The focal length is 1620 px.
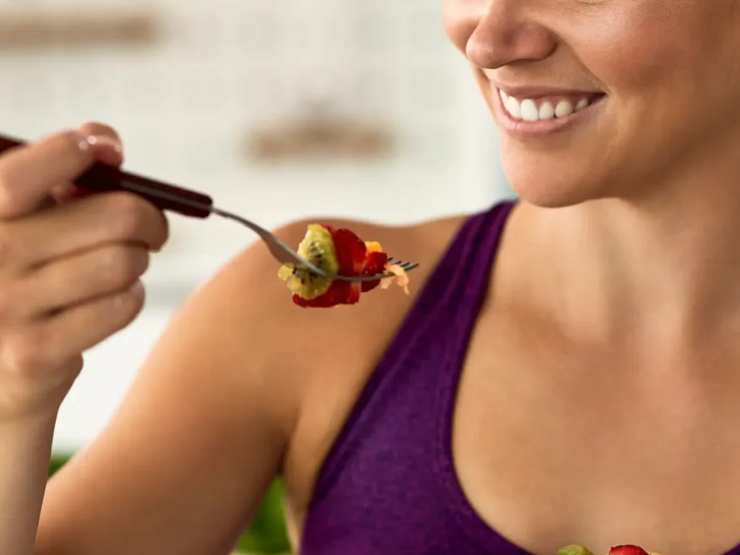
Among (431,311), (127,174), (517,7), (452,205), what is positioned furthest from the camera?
(452,205)

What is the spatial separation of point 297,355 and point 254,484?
0.09 meters

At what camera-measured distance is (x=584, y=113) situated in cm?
96

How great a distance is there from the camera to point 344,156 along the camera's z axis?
4335 mm

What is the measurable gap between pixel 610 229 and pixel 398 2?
3244 millimetres

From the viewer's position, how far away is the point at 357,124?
14.3 feet

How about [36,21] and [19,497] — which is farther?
[36,21]

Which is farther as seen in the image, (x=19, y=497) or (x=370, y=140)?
(x=370, y=140)

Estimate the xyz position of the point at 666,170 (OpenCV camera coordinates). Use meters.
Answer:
(0.19, -0.07, 1.05)

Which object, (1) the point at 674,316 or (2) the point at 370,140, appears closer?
(1) the point at 674,316

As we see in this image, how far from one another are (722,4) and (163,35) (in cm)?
351

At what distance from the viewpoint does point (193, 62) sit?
173 inches

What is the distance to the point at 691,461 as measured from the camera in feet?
3.45

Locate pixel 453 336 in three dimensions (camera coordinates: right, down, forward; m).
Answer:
(0.06, 0.04, 1.10)

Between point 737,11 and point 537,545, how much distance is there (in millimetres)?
353

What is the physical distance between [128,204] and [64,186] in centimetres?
3

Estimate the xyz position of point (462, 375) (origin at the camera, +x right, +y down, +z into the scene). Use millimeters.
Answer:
(62, 66, 1085)

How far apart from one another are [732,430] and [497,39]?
32 centimetres

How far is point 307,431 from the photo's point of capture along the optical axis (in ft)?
3.57

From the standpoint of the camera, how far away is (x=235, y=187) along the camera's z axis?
4.41 meters

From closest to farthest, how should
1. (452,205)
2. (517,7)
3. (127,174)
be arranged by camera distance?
1. (127,174)
2. (517,7)
3. (452,205)

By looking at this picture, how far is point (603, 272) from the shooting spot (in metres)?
1.13

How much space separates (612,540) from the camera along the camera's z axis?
1.02m
